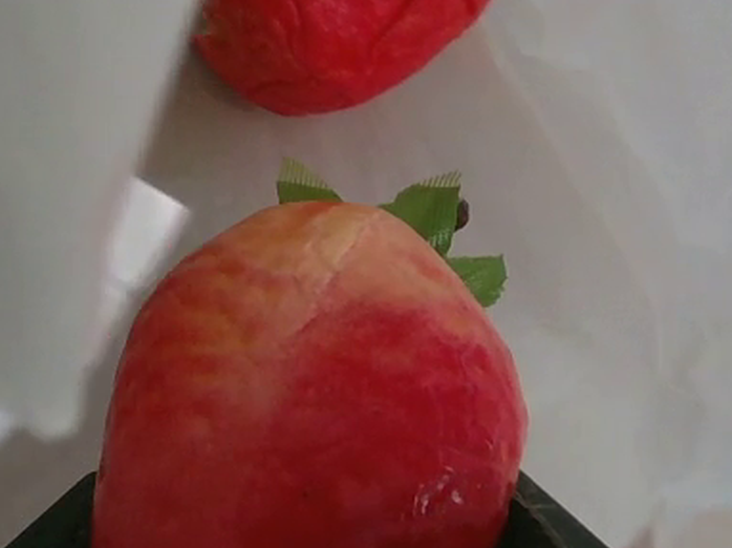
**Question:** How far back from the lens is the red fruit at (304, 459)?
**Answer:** Approximately 7.4 cm.

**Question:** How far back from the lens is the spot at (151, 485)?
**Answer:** Approximately 7.5 cm.

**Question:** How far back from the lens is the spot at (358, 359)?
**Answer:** Approximately 7.8 cm.

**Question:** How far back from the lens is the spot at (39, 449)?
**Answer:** Approximately 12.5 cm.

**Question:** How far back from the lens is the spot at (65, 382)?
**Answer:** Approximately 12.9 cm.

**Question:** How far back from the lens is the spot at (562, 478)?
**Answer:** Approximately 21.5 cm.

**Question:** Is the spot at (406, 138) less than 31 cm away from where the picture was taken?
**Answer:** Yes.

